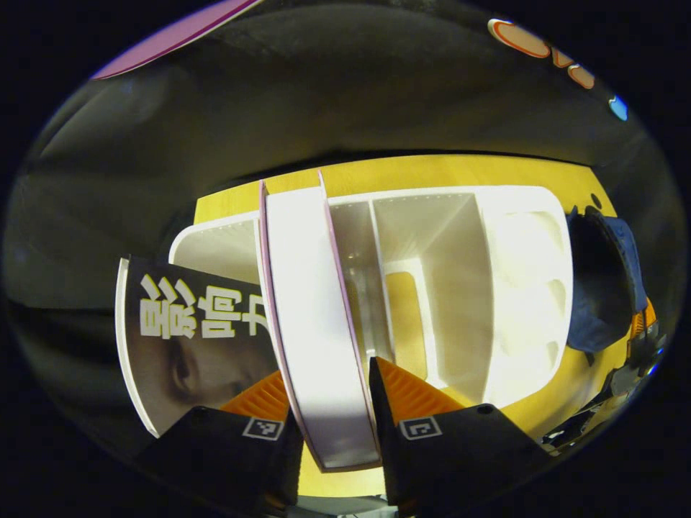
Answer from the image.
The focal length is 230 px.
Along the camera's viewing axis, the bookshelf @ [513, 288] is 0.146 meters out.
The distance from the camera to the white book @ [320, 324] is 0.104 meters.
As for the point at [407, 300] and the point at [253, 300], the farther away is the point at [407, 300].
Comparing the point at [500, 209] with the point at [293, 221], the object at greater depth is the point at [500, 209].
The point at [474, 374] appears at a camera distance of 0.167 meters.
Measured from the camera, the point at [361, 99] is 0.199 meters away.
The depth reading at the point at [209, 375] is 0.134 meters.
